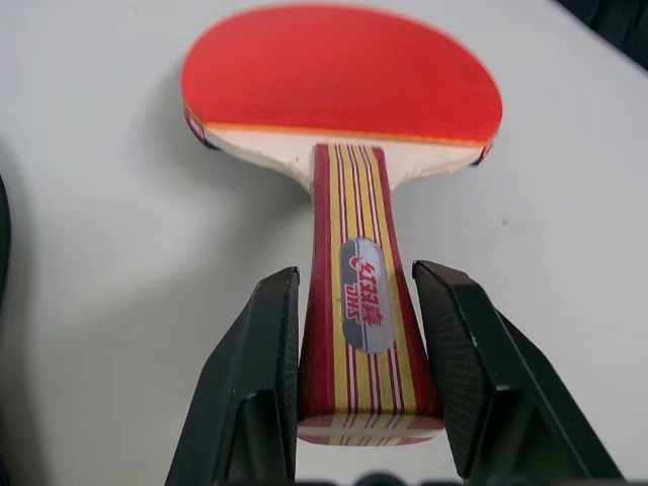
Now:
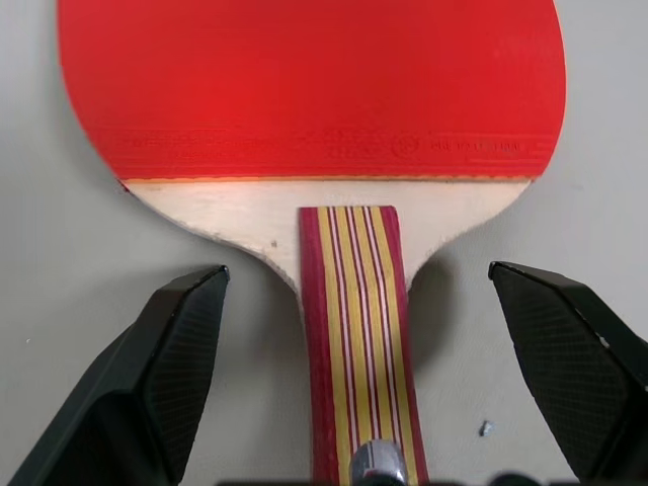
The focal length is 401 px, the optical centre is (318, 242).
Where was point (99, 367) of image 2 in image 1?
on the gripper
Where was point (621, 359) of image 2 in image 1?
on the gripper
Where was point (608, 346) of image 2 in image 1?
on the gripper
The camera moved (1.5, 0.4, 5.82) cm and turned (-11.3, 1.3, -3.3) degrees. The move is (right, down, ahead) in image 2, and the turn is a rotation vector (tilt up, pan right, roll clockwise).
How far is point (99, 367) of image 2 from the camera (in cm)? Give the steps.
Same point in image 1: it moves with the camera, so can't triangulate
Estimated depth ≈ 6.2 cm
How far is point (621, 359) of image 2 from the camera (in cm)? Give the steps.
Same point in image 1: it moves with the camera, so can't triangulate
Estimated depth ≈ 6.2 cm
